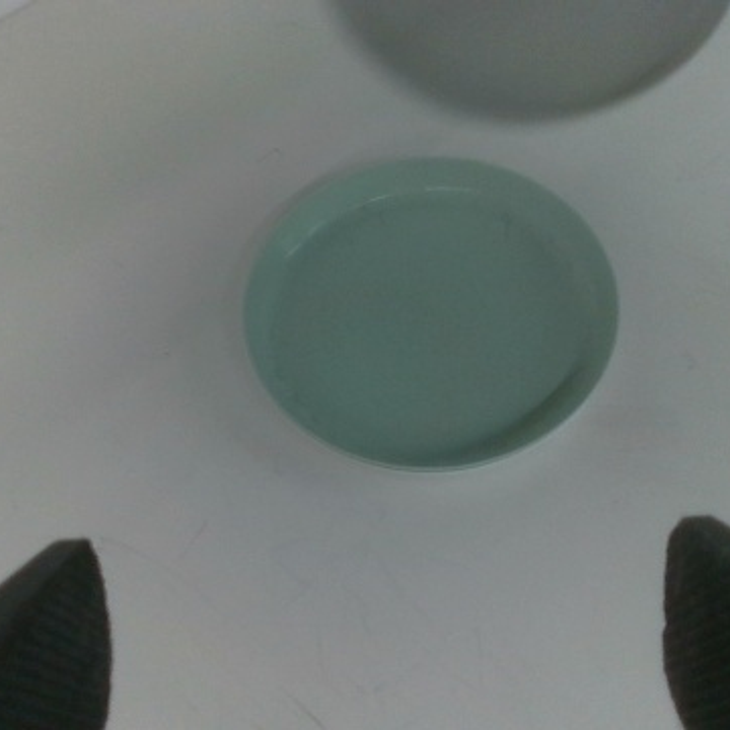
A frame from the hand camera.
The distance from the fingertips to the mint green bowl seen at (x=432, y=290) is thirty-eight centimetres.
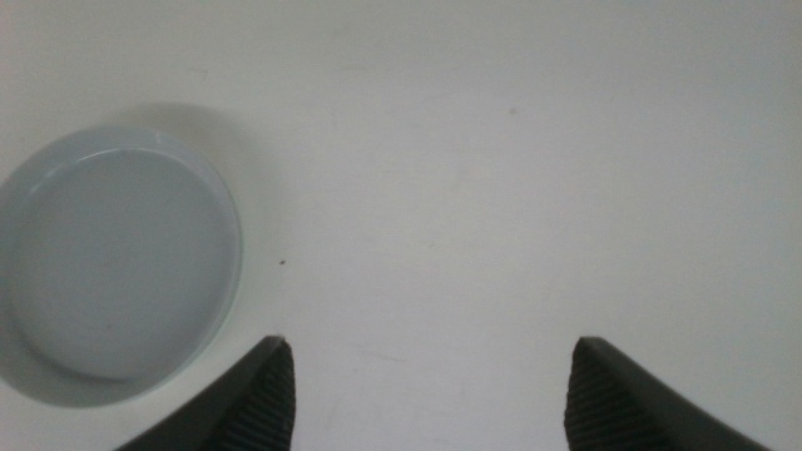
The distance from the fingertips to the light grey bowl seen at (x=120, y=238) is thirty-four centimetres.
